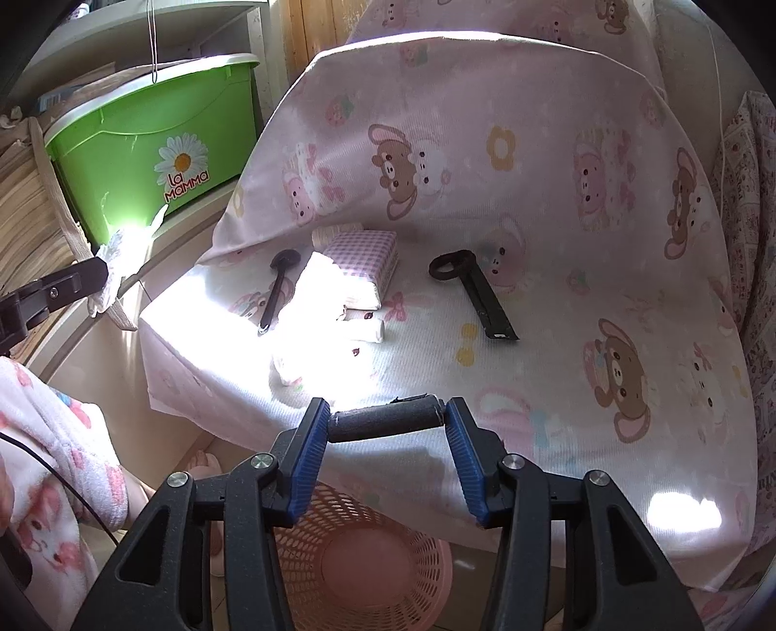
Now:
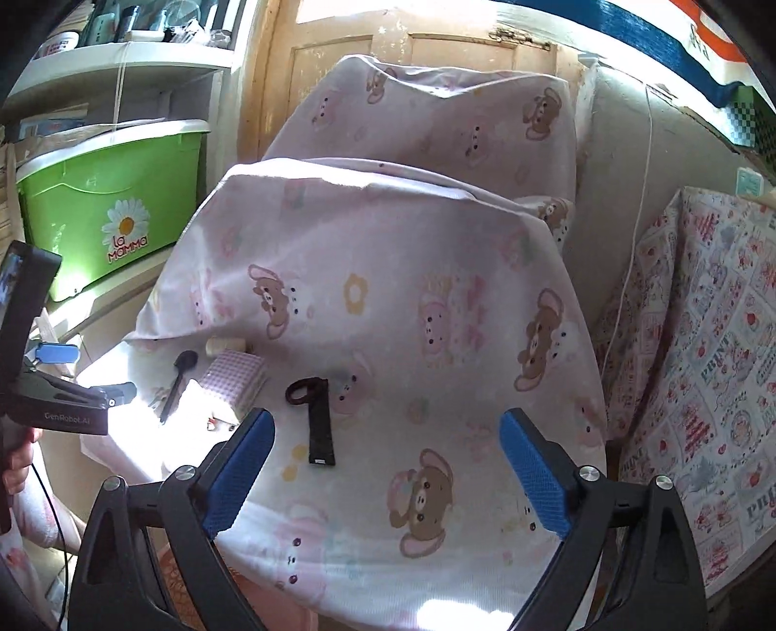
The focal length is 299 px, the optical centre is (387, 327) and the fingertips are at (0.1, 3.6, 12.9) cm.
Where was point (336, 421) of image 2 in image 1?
[499, 293]
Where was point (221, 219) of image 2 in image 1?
[320, 92]
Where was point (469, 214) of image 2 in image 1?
[606, 69]
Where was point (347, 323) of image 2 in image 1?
[493, 183]
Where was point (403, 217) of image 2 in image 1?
[545, 66]
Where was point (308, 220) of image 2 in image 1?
[435, 75]
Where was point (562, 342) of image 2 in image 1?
[698, 208]
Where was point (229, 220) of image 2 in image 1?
[331, 91]
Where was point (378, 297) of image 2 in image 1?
[528, 150]
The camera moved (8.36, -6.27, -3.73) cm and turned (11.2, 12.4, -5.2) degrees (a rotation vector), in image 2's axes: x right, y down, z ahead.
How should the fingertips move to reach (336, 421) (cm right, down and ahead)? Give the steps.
In image 1: (499, 293)
Lens distortion: too large to triangulate
Estimated depth ≈ 26.4 cm
Right of the camera ≈ -4.7 cm
Down from the camera ≈ 8.6 cm
Offset = (right, down, depth) - fingertips = (-4.7, 8.6, 26.4) - (0.1, 3.6, 12.9) = (-4.8, 5.0, 13.5) cm
Between the fingers? no
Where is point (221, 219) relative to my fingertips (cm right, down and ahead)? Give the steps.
In image 1: (320, 92)
Lens distortion: too large to triangulate
Estimated depth ≈ 26.3 cm
Right of the camera ≈ -17.3 cm
Down from the camera ≈ -11.4 cm
Offset = (right, down, depth) - fingertips = (-17.3, -11.4, 26.3) - (0.1, 3.6, 12.9) = (-17.4, -15.0, 13.4) cm
Between the fingers? no
